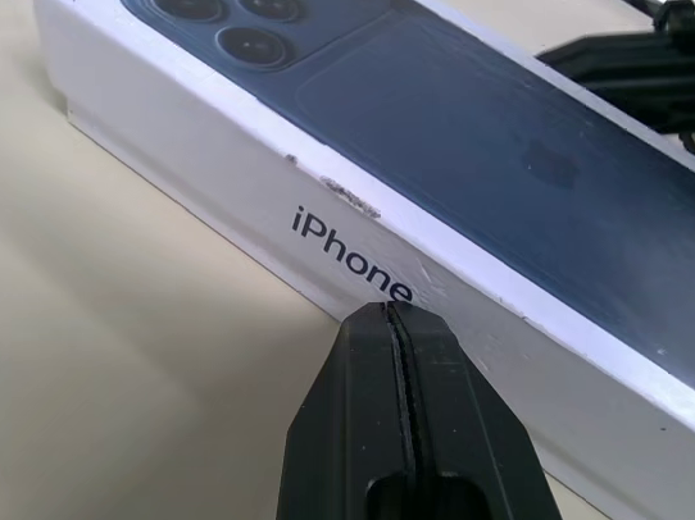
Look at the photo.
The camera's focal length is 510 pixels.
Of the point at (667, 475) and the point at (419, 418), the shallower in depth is the point at (419, 418).
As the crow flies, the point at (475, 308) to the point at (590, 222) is 1.5 inches.
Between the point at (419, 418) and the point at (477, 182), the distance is 2.3 inches.
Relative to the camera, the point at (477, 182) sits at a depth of 4.1 inches.
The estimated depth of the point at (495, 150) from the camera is 4.5 inches.
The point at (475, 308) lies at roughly 3.5 inches from the camera.
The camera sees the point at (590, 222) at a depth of 4.3 inches.
